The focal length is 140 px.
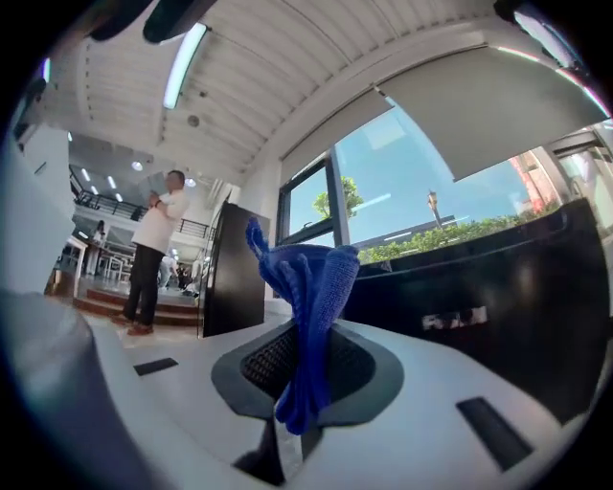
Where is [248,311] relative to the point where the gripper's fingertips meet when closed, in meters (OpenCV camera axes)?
(-0.412, 0.390, 0.791)

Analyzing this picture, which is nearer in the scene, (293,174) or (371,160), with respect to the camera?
(371,160)

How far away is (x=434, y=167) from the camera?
75.6 cm

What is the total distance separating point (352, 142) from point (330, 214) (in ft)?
2.930

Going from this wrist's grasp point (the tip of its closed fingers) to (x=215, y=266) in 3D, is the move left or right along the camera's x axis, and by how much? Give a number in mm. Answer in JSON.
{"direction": "left", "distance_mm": 585}

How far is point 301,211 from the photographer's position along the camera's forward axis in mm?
1723

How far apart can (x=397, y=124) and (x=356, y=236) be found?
113.8 cm

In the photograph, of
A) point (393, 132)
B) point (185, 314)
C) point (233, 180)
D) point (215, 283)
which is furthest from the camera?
point (233, 180)

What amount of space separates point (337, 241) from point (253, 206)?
1468mm

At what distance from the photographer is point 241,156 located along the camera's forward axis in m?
2.443

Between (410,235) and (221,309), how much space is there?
4.290ft

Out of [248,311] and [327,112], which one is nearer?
[248,311]

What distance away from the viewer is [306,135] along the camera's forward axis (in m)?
1.835

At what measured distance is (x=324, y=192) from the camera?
149.5 cm

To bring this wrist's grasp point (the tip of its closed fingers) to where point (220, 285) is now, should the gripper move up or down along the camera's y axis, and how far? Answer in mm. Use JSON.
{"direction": "down", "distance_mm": 192}

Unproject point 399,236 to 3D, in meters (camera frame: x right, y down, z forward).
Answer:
(0.615, -0.068, 0.896)

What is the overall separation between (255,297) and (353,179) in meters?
1.299

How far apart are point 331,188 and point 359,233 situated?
53.4 cm

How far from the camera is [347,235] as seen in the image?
45.27 inches

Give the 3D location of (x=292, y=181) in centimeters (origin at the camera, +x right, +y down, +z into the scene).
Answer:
(-23.7, -89.8, 187.1)

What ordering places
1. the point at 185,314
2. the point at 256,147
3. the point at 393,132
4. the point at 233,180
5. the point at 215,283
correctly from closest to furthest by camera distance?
the point at 215,283
the point at 393,132
the point at 185,314
the point at 256,147
the point at 233,180

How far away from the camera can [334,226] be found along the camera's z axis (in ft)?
3.910

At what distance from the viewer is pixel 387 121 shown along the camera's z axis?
1.044 m

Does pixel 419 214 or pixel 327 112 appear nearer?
pixel 419 214

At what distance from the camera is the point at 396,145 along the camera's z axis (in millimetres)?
976

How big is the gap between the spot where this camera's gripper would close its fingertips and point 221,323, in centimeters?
94.9

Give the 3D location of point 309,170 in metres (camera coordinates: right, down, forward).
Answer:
(-0.001, -0.947, 1.675)
